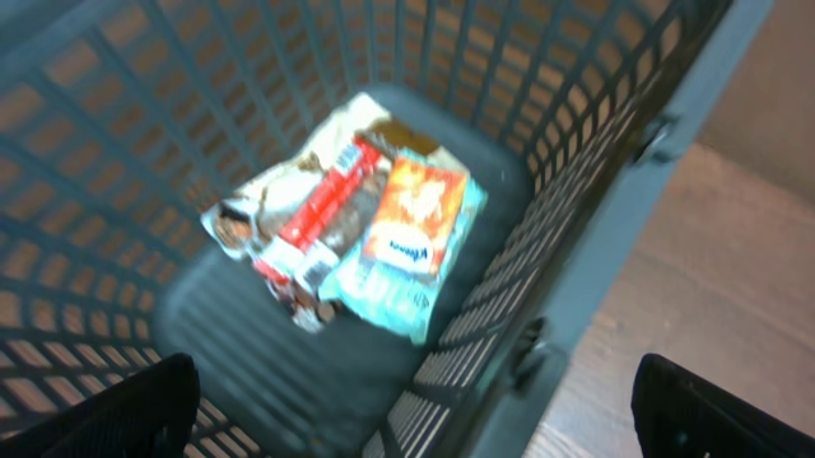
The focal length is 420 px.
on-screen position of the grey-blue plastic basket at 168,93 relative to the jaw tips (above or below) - above
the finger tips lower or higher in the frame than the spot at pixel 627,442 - higher
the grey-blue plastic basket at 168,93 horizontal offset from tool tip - 163 millimeters left
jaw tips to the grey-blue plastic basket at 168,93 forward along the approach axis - 221 millimeters
